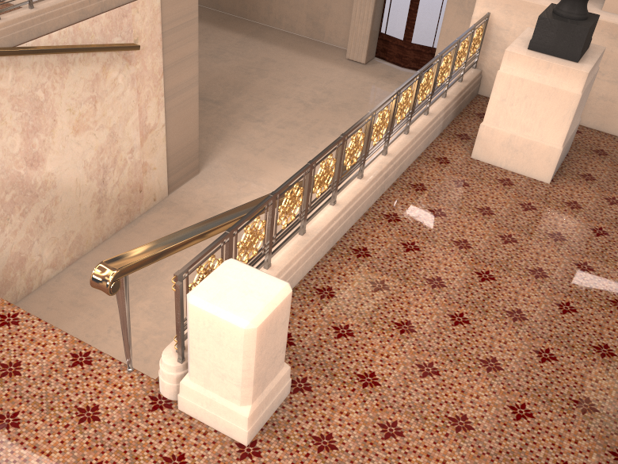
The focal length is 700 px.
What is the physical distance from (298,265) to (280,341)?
3.66ft

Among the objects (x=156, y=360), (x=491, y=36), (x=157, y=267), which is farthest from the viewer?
(x=157, y=267)

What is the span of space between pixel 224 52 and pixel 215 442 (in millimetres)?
12865

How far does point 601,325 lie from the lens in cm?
459

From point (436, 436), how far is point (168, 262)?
20.7ft

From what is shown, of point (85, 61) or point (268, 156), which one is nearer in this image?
point (85, 61)

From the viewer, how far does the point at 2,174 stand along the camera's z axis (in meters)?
7.61

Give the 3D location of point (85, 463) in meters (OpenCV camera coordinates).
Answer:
(-1.10, 1.14, 3.32)

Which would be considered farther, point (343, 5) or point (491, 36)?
point (343, 5)

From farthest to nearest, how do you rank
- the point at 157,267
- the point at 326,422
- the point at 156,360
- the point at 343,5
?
the point at 343,5 > the point at 157,267 > the point at 156,360 > the point at 326,422

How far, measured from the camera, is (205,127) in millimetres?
12579

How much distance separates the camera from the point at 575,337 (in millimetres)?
4468

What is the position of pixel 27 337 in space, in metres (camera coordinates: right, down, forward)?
(-1.64, 0.61, 3.98)

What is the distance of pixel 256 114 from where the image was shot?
13.2 m

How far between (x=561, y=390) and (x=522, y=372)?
0.24 metres

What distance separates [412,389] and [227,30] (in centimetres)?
1378

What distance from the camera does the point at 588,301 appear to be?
15.7 feet

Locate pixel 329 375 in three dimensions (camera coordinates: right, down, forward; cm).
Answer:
(12, 83, 398)

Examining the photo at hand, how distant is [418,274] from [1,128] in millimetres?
4942

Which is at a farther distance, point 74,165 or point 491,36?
point 74,165

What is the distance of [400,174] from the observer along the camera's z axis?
589 centimetres

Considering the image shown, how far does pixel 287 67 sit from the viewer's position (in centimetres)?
1505

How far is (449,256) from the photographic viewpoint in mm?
5046
